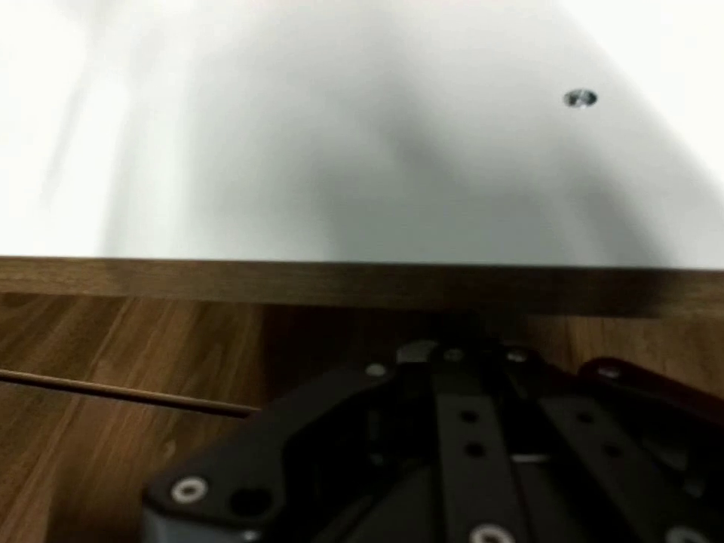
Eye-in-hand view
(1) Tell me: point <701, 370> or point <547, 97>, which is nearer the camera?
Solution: Point <547, 97>
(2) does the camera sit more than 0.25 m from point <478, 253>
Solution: No
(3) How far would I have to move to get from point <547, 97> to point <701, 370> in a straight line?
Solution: 0.128 m
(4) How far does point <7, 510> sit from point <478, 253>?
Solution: 0.197 m
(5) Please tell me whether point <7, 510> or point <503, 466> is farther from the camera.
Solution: Point <7, 510>
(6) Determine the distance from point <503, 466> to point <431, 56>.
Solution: 0.154 m
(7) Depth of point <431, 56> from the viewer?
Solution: 0.196 m
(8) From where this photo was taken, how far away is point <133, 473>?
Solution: 0.208 m
